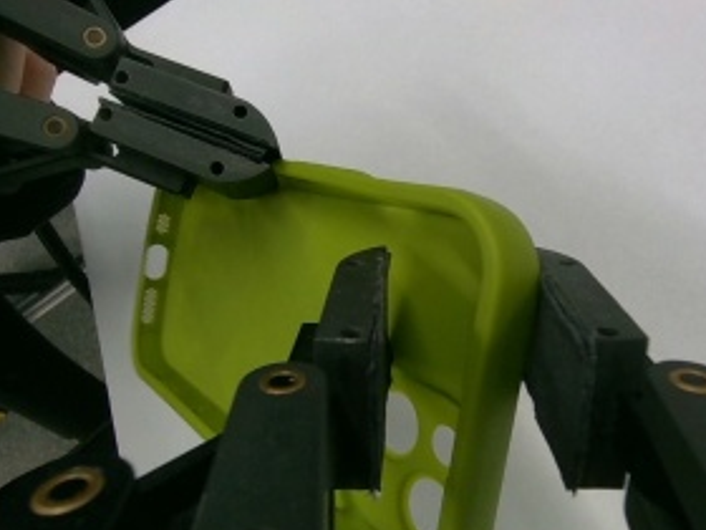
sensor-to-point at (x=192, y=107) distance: 12.6 cm
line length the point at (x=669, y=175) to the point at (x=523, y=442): 11.6 cm
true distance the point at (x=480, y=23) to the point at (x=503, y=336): 25.5 cm
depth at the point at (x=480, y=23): 28.8 cm
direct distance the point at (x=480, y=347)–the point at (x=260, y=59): 31.8 cm
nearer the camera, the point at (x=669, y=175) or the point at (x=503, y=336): The point at (x=503, y=336)
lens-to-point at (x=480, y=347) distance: 8.6 cm
